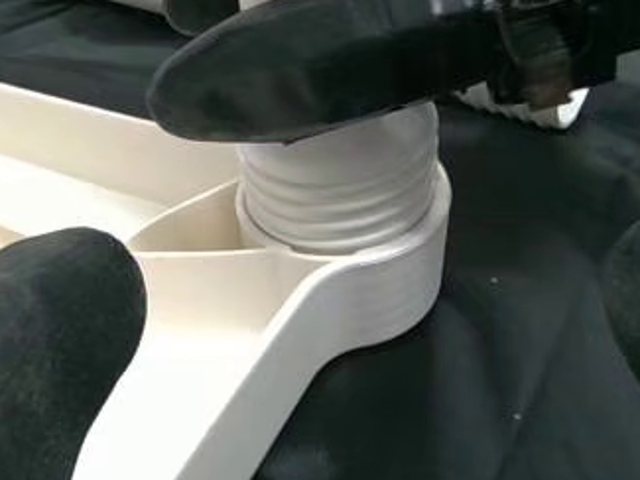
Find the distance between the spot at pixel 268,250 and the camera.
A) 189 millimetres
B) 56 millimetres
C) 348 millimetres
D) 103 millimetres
A
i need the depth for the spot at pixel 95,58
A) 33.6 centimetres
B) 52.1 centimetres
A
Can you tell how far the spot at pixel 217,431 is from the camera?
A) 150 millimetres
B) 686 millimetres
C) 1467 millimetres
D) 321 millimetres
A
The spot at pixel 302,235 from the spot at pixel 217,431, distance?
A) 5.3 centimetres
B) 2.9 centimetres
A
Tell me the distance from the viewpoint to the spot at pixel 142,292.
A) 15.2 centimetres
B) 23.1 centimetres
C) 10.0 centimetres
C
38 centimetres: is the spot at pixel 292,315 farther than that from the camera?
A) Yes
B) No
B
